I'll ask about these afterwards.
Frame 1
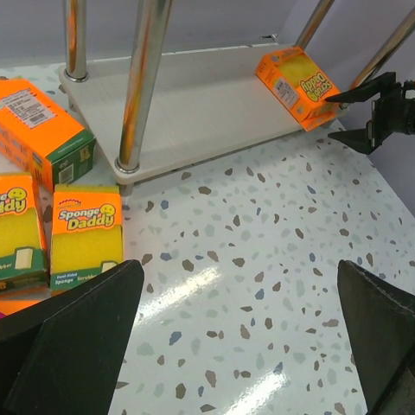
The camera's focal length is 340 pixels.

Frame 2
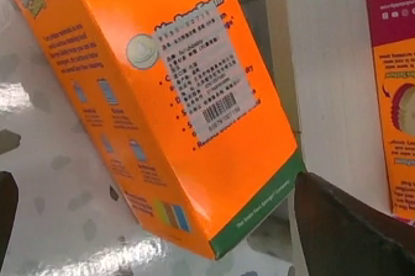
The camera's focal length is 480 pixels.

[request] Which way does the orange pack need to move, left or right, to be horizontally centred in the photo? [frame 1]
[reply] left
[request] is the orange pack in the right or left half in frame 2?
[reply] left
